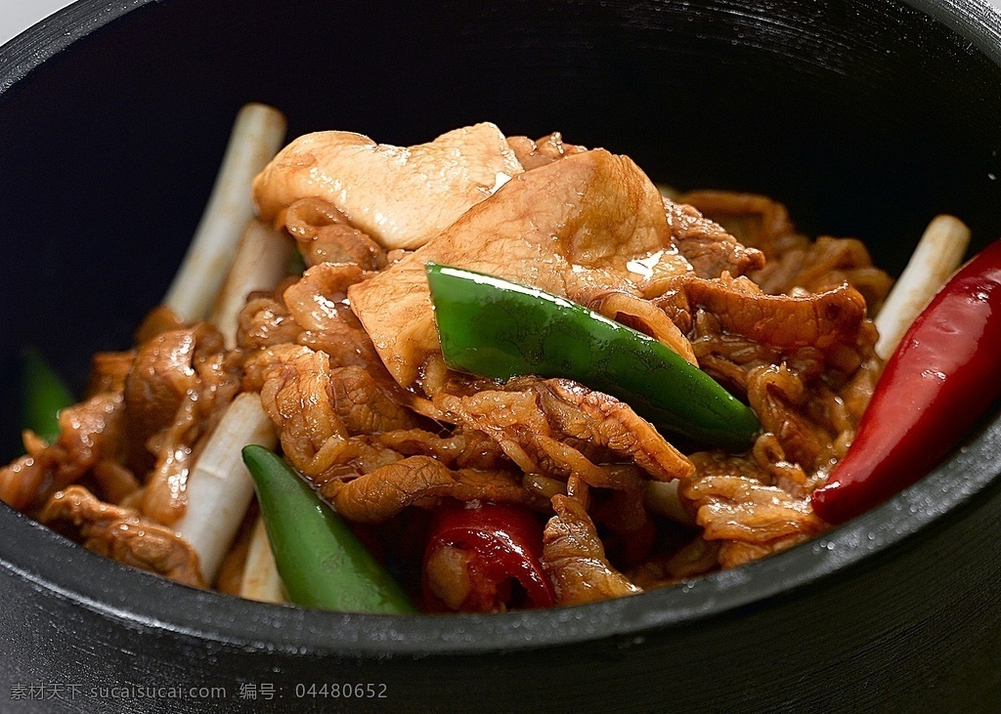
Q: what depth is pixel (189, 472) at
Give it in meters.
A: 0.333 m
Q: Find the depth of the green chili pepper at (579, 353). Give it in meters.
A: 0.287 m
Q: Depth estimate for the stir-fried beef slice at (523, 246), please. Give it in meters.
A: 0.306 m
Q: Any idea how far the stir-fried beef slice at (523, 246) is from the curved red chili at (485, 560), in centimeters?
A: 5.7 cm
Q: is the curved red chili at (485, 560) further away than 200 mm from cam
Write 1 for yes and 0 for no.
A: 1
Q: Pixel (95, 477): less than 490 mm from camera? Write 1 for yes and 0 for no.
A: 1
